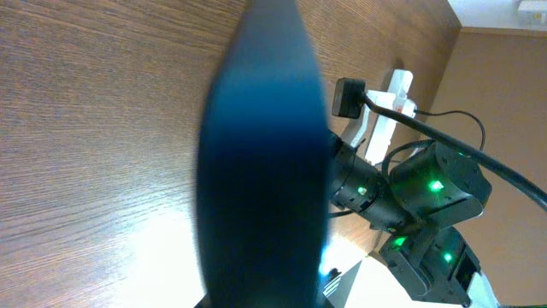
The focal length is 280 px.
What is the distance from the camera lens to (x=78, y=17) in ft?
0.61

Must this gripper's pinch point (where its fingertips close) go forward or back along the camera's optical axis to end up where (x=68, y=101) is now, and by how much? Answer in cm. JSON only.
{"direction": "forward", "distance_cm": 10.2}

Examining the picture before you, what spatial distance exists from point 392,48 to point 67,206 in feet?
1.88

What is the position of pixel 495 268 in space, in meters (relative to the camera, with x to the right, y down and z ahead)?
(0.634, 0.325, 0.788)

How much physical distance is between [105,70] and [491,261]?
1.02 m

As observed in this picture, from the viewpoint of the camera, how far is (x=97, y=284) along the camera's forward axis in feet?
0.87

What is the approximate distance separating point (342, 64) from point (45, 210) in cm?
40.4

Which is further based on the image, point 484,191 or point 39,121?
point 484,191

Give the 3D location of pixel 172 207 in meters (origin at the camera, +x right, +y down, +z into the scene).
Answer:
(-0.109, 0.056, 0.296)

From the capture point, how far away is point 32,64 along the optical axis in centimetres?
17.7

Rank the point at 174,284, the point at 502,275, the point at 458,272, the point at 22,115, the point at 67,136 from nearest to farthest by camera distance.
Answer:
1. the point at 174,284
2. the point at 22,115
3. the point at 67,136
4. the point at 458,272
5. the point at 502,275

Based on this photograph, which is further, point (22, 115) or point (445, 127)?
point (445, 127)

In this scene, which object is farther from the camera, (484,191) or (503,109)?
(503,109)

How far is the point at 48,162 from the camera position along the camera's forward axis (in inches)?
7.94

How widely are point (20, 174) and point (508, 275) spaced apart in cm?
106.7

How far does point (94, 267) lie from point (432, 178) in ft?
1.05

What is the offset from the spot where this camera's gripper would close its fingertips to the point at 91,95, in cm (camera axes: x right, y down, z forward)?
(-13.6, -7.8, 11.1)

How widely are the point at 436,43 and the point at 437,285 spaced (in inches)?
26.39

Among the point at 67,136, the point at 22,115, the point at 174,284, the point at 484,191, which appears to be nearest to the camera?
the point at 174,284

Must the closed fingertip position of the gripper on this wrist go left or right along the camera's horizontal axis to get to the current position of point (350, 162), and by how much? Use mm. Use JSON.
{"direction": "right", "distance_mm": 81}

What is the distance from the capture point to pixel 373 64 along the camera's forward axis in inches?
20.07

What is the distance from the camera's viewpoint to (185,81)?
0.26 metres

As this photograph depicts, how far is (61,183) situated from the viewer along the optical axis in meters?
0.21

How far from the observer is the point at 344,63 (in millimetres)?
440

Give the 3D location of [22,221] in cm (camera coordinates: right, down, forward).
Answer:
(-18.6, 4.9, 20.3)

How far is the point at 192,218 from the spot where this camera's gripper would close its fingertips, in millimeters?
249

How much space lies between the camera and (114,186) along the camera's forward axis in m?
0.24
